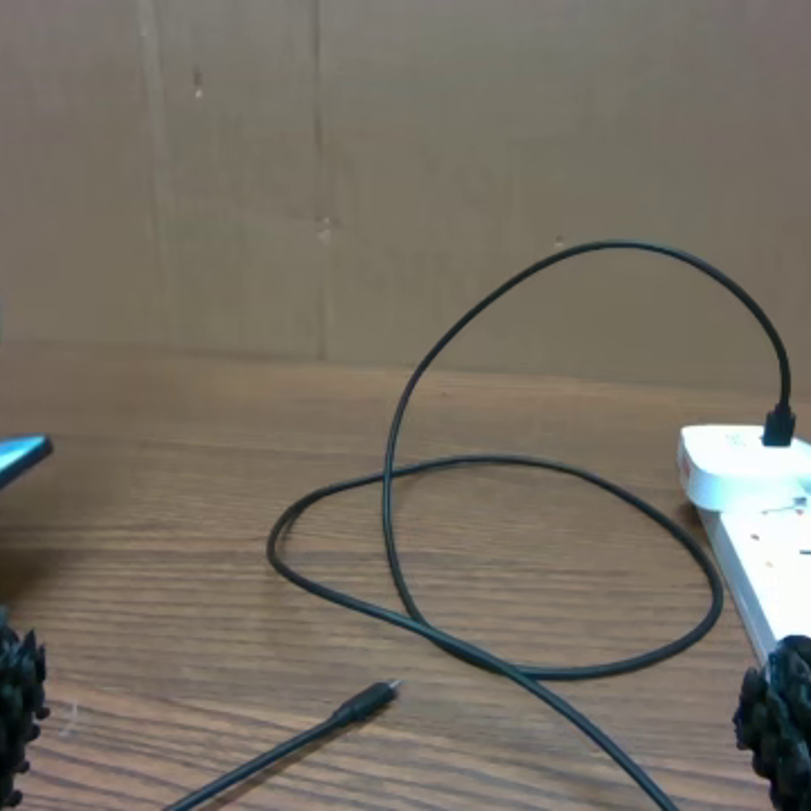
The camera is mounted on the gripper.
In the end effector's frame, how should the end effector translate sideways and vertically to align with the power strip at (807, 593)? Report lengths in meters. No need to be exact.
It's 0.18 meters to the right and 0.15 meters down in the gripper's frame.

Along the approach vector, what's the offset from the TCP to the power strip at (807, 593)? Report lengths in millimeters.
Approximately 200 millimeters.

